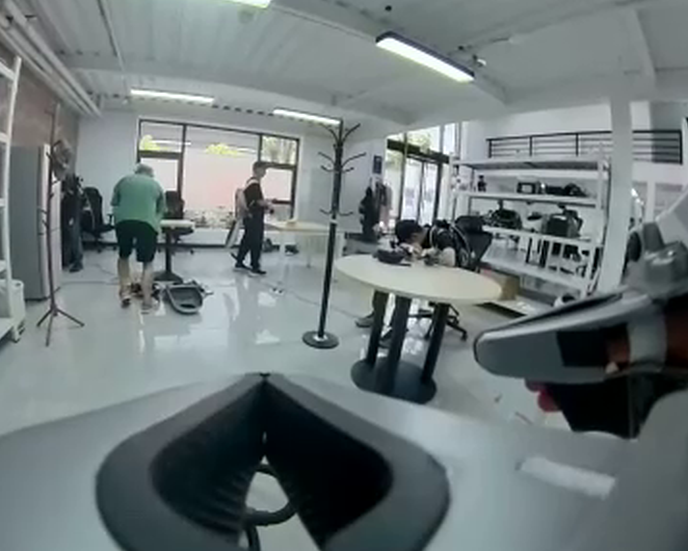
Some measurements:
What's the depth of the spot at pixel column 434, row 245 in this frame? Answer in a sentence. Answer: Seen from the camera, the spot at pixel column 434, row 245 lies at a depth of 7.6 ft.
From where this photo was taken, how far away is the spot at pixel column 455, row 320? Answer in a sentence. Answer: The image puts the spot at pixel column 455, row 320 at a depth of 9.6 ft.
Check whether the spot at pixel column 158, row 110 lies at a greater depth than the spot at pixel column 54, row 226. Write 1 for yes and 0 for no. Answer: 1
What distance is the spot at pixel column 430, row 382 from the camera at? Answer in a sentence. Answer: The spot at pixel column 430, row 382 sits 6.4 ft from the camera.
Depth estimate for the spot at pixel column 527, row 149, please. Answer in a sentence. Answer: The spot at pixel column 527, row 149 appears at a camera distance of 24.6 ft.
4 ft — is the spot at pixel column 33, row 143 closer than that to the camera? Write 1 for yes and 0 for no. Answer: 0
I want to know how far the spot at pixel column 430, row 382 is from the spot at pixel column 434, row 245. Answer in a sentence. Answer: Between the spot at pixel column 430, row 382 and the spot at pixel column 434, row 245, the distance is 3.3 ft.
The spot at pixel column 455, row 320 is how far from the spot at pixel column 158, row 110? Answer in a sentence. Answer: The distance of the spot at pixel column 158, row 110 from the spot at pixel column 455, row 320 is about 17.9 ft.
